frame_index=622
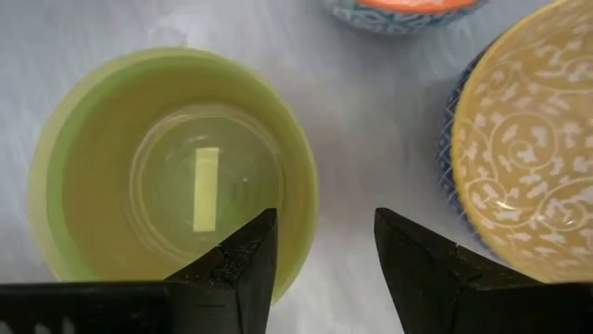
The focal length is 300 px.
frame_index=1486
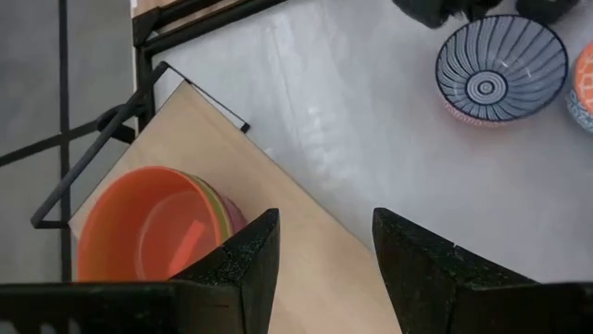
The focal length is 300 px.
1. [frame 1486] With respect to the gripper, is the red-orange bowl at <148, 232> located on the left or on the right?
left
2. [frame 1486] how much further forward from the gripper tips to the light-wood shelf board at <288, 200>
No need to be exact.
~129 mm
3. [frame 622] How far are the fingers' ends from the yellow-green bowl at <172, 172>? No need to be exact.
~97 mm
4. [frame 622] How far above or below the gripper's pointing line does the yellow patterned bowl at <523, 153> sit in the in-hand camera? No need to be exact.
8 mm up
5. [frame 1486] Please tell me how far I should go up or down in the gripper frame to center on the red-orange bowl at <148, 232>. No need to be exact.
82 mm down
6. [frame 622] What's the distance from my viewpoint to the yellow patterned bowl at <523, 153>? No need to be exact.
~162 mm
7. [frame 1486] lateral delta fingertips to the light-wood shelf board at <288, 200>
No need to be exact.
20 mm to the left
